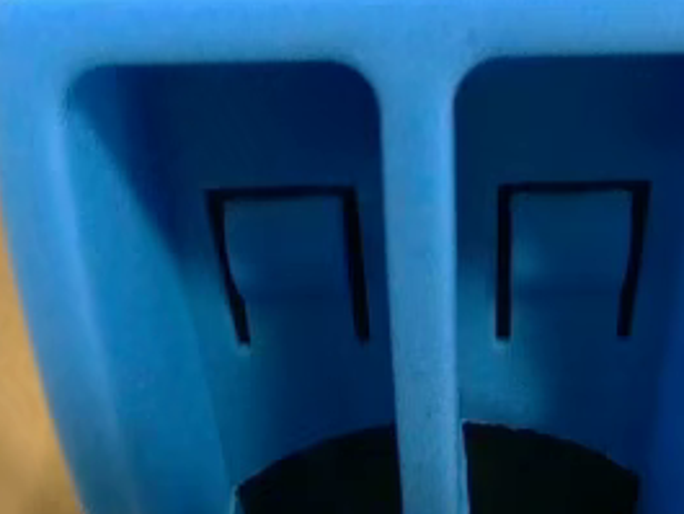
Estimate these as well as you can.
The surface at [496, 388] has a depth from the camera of 7 centimetres.
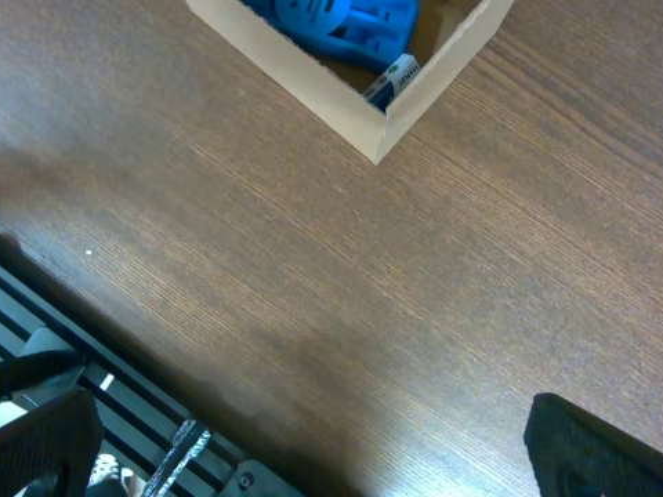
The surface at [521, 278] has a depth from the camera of 32 centimetres.
